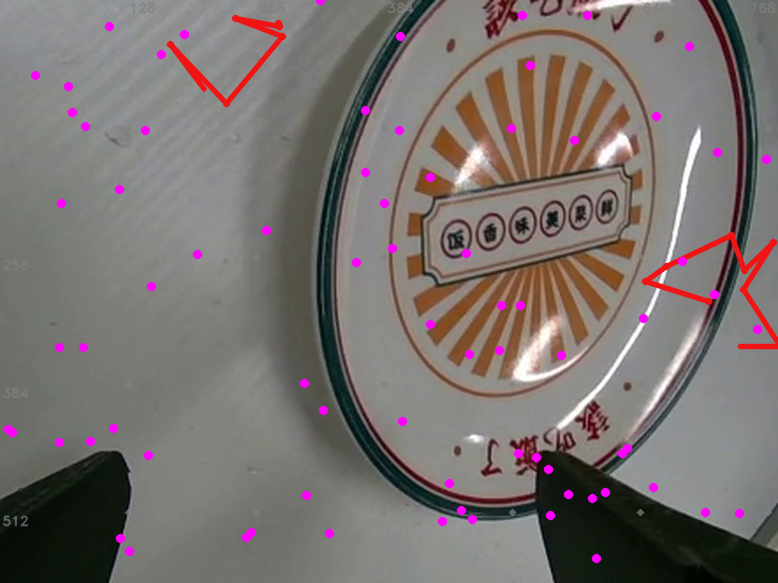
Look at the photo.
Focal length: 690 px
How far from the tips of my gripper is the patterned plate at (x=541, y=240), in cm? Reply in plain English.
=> 11.4 centimeters from the fingertips.
